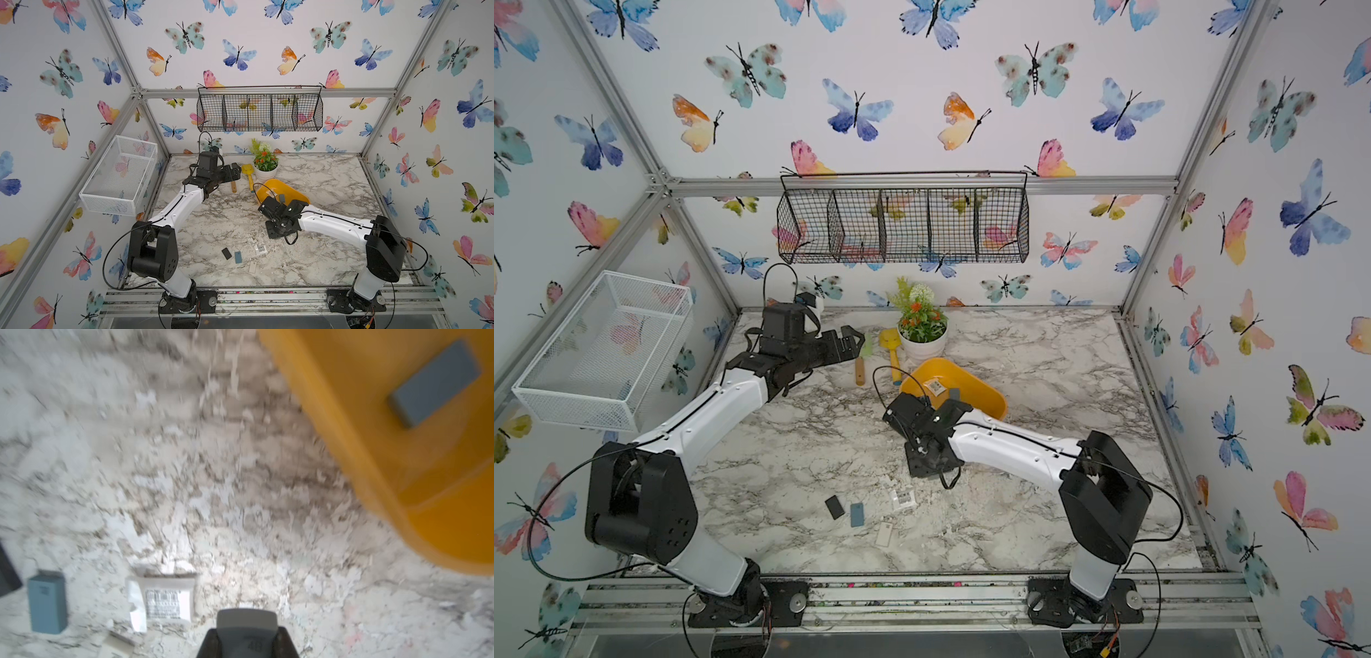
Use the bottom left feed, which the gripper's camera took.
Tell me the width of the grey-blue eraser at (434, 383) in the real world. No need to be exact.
A grasp on the grey-blue eraser at (434, 383) requires a jaw opening of about 26 mm.
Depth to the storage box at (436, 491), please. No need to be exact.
The distance between the lens and the storage box at (436, 491) is 152 mm.
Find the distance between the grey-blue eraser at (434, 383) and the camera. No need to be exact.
The camera depth at the grey-blue eraser at (434, 383) is 133 mm.
